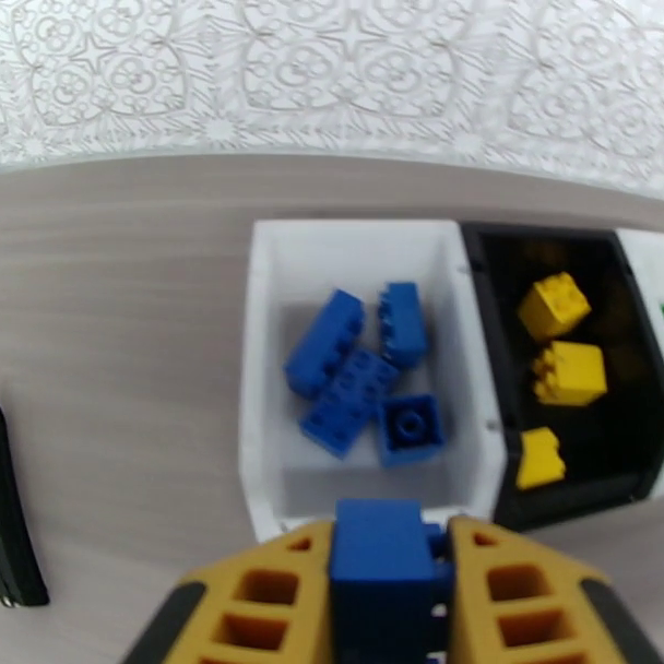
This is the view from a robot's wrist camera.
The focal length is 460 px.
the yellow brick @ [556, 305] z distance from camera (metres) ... 0.29
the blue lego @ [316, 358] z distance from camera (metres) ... 0.26
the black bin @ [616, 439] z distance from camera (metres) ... 0.27
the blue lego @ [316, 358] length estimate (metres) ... 0.07
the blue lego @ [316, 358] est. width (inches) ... 1
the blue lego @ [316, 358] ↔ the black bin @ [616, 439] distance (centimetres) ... 21
